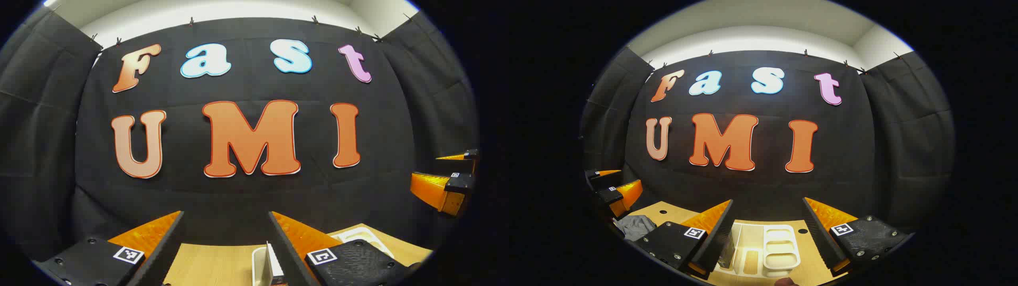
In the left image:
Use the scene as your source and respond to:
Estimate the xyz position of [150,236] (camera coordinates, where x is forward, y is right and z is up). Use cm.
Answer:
(8.1, -6.7, -7.3)

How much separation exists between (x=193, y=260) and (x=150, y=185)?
0.417m

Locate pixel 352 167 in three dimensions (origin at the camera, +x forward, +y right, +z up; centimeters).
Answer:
(64.9, 43.9, -11.7)

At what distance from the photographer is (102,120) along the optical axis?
0.636 metres

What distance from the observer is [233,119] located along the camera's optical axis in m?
0.645

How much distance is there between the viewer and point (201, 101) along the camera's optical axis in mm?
656

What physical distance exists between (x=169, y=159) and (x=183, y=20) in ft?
3.439

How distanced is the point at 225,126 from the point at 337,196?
1.867 feet

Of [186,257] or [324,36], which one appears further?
[324,36]

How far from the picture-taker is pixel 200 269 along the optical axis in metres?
0.433

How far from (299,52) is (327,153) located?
0.563 metres

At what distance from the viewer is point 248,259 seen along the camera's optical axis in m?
0.519

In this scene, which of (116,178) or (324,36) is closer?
(116,178)

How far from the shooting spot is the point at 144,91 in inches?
26.08

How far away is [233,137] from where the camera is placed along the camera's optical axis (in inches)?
25.17

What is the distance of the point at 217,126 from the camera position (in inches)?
25.14

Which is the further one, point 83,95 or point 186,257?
point 83,95

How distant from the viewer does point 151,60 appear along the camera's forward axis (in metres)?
0.683

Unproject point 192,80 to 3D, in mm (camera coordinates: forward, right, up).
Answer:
(669, -267, 320)

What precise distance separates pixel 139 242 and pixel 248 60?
794mm

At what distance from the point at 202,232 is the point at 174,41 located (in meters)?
1.125
